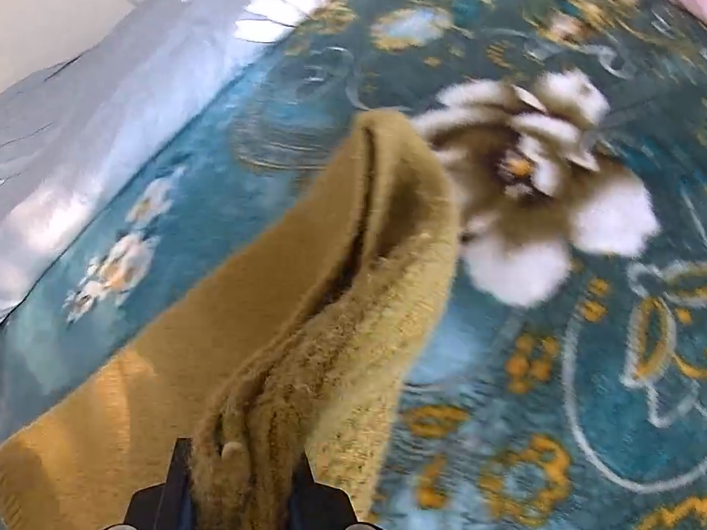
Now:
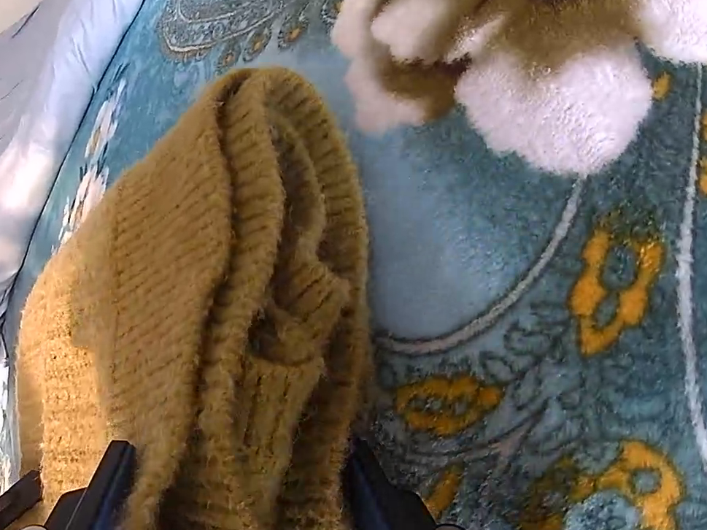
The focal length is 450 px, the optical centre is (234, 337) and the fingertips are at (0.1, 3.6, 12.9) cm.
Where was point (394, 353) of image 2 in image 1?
[407, 392]
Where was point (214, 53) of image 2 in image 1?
[285, 175]
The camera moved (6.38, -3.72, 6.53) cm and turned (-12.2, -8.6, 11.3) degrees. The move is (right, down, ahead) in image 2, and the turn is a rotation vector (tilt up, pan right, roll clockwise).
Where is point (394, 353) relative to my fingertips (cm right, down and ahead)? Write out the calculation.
Same point in image 1: (407, 392)
Lens distortion: small
Without the rotation = (407, 392) rotated by (12.2, 8.6, -11.3) degrees = (489, 252)
Disparity in y = 252 - 353 = -101 px
Pixels from centre = 252 - 337 = -85 px
Depth = (focal length × move down - pixels from centre × move ahead) / disparity = (450 × (-3.72) - (-85) × 6.53) / (-101) = (-1674 - (-555.05)) / (-101) = -1118.95 / (-101) = 11.1 cm
Right of the camera ≈ 4.1 cm
Down from the camera ≈ 0.4 cm
From the fingertips = (right, down, depth) - fingertips = (4.1, 0.4, 11.1) - (0.1, 3.6, 12.9) = (4.0, -3.2, -1.8) cm
Would the fingertips close on that exact spot? no
